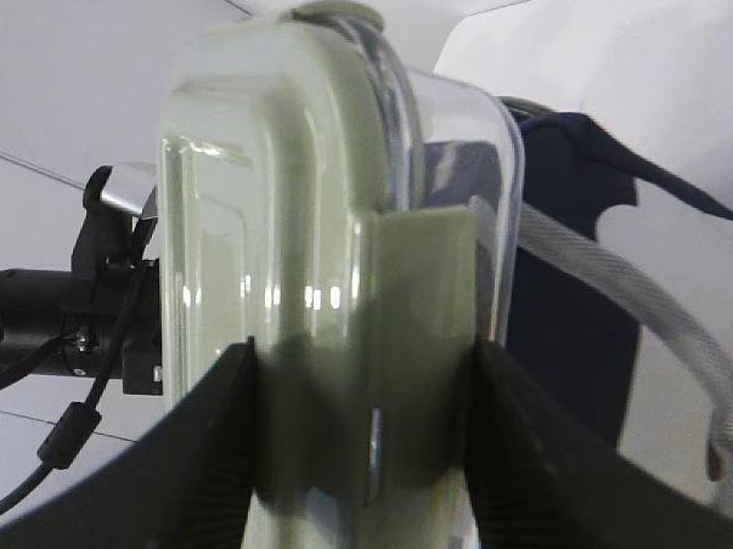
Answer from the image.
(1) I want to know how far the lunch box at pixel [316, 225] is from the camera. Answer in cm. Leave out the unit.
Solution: 9.5
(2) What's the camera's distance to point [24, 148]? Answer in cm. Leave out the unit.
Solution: 83.2
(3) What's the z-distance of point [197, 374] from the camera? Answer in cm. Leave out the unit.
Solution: 13.5
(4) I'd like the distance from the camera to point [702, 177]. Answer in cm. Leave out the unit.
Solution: 41.1
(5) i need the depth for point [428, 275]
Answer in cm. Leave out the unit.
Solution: 9.4
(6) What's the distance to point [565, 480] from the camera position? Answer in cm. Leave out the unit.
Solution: 7.2
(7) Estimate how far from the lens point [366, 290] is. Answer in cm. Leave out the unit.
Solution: 9.0
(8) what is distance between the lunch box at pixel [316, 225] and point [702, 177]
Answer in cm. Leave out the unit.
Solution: 40.0
